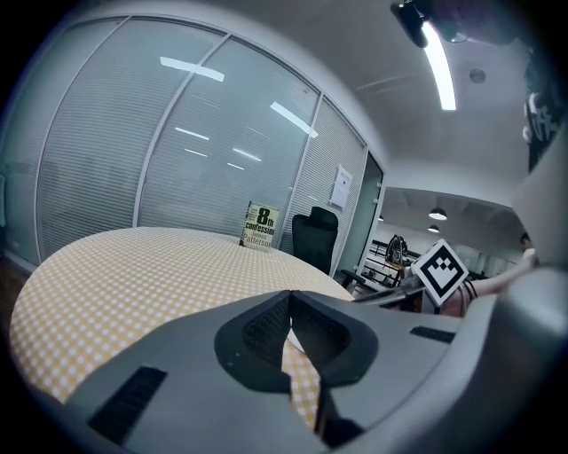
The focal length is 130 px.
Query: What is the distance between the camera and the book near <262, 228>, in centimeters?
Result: 70.3 cm
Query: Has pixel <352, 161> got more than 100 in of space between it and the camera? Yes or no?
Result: no
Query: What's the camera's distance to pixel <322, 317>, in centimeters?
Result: 7.0 cm
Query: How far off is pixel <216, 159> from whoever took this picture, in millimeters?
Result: 775 mm
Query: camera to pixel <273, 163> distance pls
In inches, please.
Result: 39.5 in
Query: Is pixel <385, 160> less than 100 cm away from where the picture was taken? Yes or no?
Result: no
